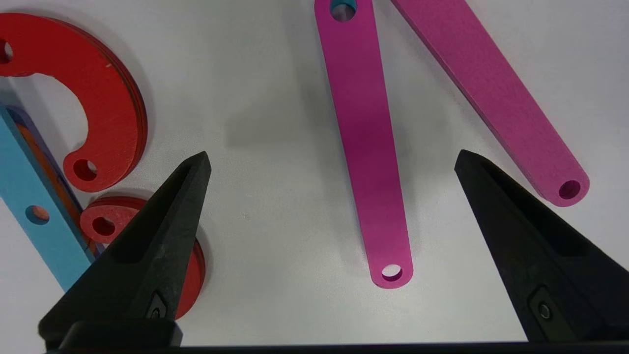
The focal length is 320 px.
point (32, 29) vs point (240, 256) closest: point (32, 29)
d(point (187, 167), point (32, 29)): 7.6cm
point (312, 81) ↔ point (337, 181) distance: 4.5cm
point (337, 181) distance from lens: 14.4cm
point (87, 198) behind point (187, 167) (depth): 3.5cm
